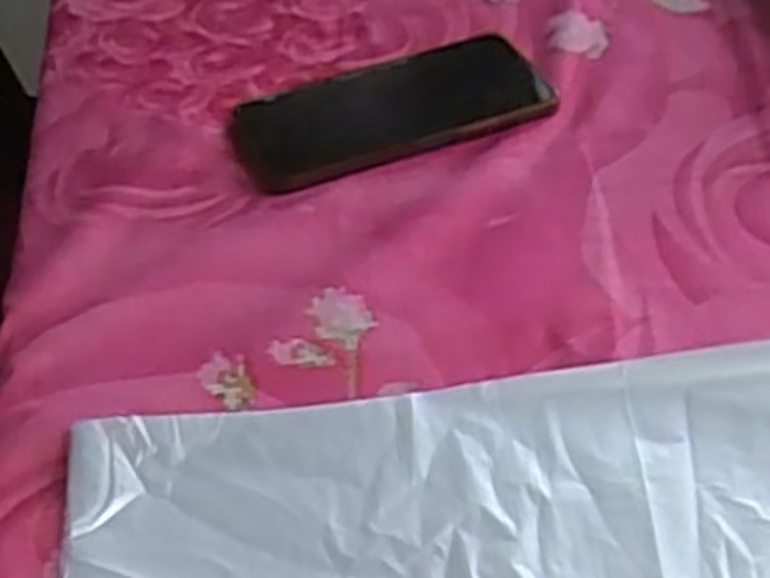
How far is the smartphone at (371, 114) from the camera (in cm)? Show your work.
Edge pixels: (235, 157), (534, 68)
Real span across the line of sight ≈ 16.7 cm
Span in pixels = √((534 − 235)² + (157 − 68)²) = 312 px
Focal length ≈ 1030 px
Depth = focal length × real span ÷ span in pixels = 1030 × 16.7 ÷ 312 = 55.1 cm
